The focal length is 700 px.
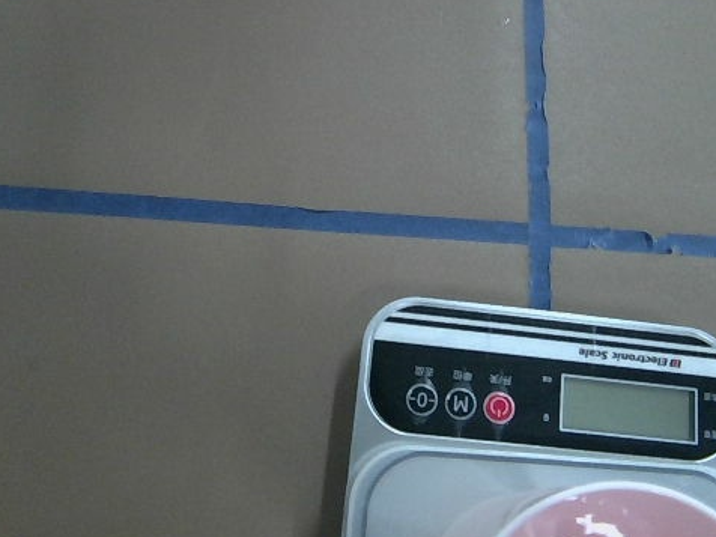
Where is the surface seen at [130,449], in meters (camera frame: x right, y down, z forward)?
(-0.085, 0.068, 0.267)

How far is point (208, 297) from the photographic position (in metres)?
0.281

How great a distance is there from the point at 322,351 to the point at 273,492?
0.185 feet

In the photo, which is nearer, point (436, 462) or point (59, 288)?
point (436, 462)

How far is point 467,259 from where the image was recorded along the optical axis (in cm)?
29.0

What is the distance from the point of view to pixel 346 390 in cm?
27.6

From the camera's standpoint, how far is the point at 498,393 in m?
0.261

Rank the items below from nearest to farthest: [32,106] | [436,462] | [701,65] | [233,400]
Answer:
[436,462] < [233,400] < [32,106] < [701,65]

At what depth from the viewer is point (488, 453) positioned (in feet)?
0.827

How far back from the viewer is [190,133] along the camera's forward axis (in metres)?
0.296

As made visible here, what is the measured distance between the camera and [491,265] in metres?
0.290

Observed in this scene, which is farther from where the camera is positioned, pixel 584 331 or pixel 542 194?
pixel 542 194

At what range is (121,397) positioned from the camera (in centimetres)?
27.1

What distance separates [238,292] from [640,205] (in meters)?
0.176

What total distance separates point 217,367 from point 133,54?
0.138 metres

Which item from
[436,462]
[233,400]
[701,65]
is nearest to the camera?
[436,462]

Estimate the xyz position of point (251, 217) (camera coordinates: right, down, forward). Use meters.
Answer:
(-0.043, -0.021, 0.289)

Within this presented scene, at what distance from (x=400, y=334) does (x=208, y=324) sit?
76 mm

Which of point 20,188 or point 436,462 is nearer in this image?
point 436,462

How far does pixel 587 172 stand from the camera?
0.303m

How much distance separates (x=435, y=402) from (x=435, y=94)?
0.443 ft

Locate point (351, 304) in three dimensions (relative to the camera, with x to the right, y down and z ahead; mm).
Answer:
(-3, 15, 283)

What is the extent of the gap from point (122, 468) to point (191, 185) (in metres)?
0.113
